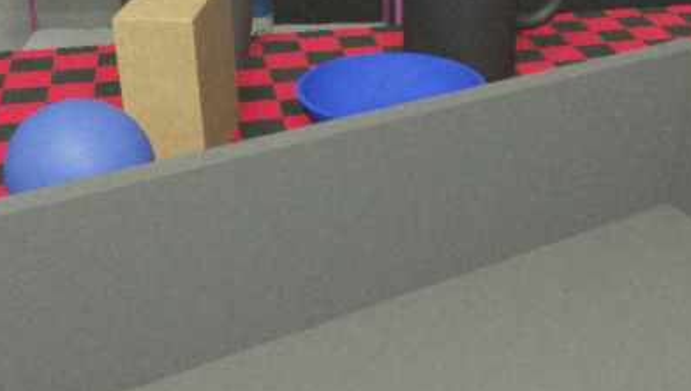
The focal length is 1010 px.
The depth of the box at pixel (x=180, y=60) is 43 cm.
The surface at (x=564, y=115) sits 38 cm from the camera.
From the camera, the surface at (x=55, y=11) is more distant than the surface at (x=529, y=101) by 145 cm.
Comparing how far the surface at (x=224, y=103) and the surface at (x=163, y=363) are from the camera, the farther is the surface at (x=224, y=103).
